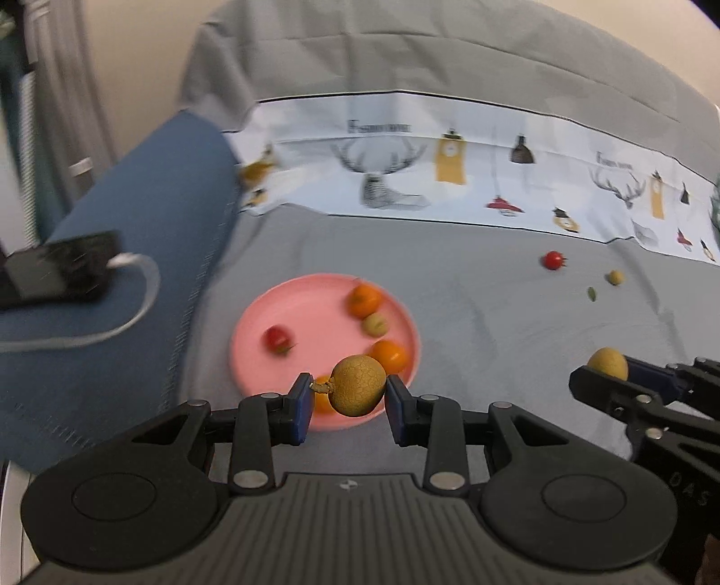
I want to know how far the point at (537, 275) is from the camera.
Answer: The depth is 0.466 metres.
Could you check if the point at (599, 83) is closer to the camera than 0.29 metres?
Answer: No
